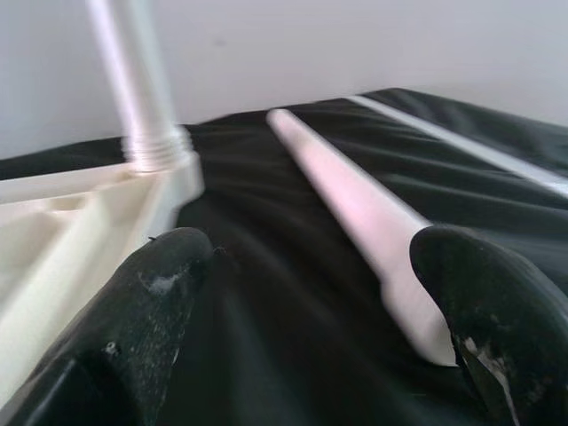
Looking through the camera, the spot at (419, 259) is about 4 in away.
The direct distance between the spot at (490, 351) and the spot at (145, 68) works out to 12 in.
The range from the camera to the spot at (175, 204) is 13 in.
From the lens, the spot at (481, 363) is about 3 in away.
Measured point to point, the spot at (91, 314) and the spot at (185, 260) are 1 in apart.
